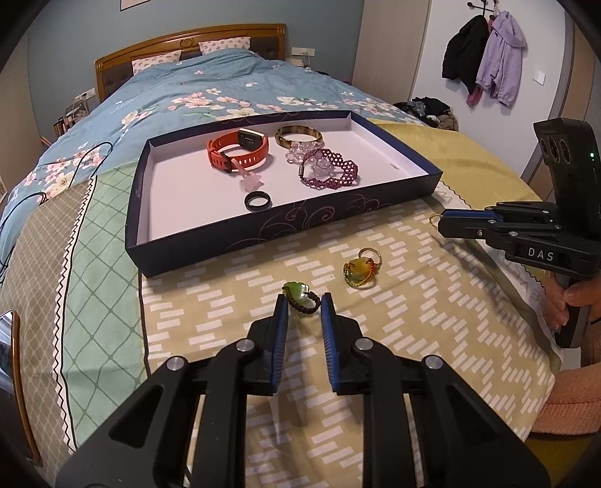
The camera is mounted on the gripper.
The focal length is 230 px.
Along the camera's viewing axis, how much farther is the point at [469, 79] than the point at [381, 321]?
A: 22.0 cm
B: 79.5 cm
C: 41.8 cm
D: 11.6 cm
B
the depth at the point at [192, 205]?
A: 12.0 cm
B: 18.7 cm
B
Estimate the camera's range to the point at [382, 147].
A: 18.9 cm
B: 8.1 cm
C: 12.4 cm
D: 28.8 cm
D
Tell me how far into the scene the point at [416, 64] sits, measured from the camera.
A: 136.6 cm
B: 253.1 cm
A
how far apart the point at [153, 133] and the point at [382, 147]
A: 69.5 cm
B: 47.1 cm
B
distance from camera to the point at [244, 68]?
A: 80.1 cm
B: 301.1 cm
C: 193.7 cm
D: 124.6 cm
D
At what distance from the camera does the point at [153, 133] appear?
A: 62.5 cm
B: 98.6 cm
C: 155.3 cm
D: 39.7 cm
D
